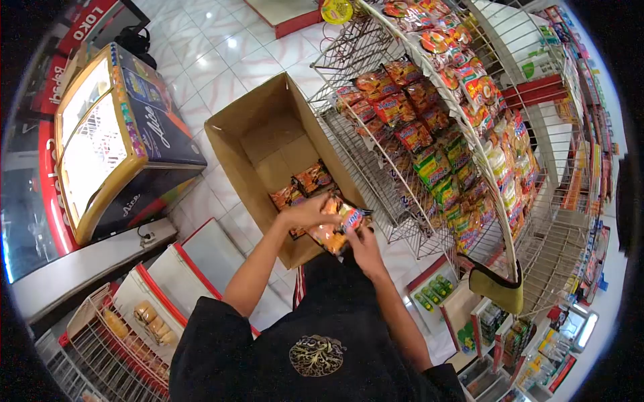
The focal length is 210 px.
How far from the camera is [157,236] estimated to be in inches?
39.77

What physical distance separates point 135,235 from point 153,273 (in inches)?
12.54

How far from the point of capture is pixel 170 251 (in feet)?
2.504

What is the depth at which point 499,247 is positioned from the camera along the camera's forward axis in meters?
0.566

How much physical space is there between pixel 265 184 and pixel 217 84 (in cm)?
101.1

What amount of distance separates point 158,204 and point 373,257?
118.5 centimetres

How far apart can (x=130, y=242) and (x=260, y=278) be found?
97.4cm

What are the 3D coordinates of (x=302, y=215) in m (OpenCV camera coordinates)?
(-0.035, 0.022, 0.469)

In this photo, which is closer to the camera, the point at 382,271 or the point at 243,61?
the point at 382,271

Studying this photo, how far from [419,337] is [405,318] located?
6.1 cm

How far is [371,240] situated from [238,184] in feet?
1.285

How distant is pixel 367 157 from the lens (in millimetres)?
1288

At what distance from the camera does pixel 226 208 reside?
1.308 m

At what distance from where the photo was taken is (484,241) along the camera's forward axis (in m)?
0.631

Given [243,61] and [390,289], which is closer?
[390,289]

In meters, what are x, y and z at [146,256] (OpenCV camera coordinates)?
(-0.957, 0.286, 0.826)

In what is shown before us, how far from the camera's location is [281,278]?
4.438ft

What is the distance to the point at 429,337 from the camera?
5.340ft

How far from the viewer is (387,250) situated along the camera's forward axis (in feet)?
5.043

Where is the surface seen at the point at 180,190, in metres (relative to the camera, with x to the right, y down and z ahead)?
(-0.863, -0.094, 1.082)
